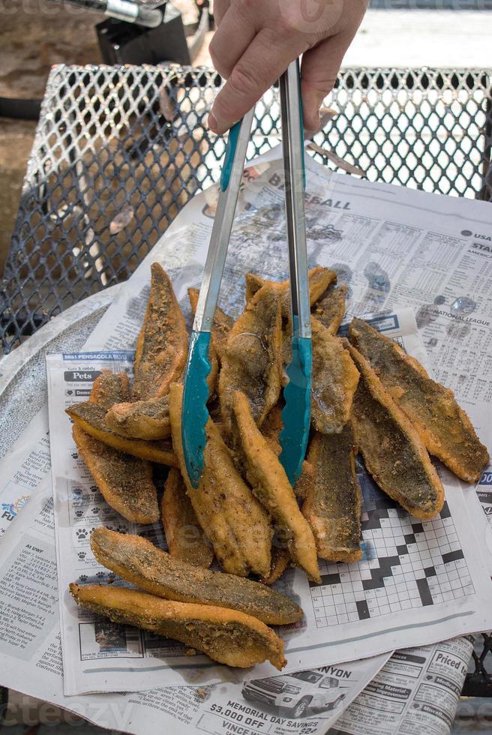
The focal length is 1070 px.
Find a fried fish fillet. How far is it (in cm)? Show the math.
Pixel: (188, 624)
Edges: (70, 589), (283, 652)
Size in pixels = sqrt((283 - 70)^2 + (652 - 589)^2) = 222 px
Actual size: about 13.2 cm
Distance = focal length * actual size / size in pixels = 1070 * 13.2 / 222 = 63.6 cm
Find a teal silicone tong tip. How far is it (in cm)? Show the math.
Pixel: (297, 408)
Edges: (291, 484), (303, 337)
Size in pixels = sqrt((303 - 291)^2 + (484 - 337)^2) = 147 px
Actual size: about 9.3 cm
Distance = focal length * actual size / size in pixels = 1070 * 9.3 / 147 = 67.7 cm
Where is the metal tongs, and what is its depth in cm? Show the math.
Pixel: (298, 291)
Edges: (196, 486), (292, 63)
Size in pixels = sqrt((292 - 196)^2 + (486 - 63)^2) = 434 px
Actual size: about 26.5 cm
Distance = focal length * actual size / size in pixels = 1070 * 26.5 / 434 = 65.3 cm
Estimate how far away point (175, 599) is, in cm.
64.4
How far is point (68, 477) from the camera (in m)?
0.734
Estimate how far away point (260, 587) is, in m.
0.658
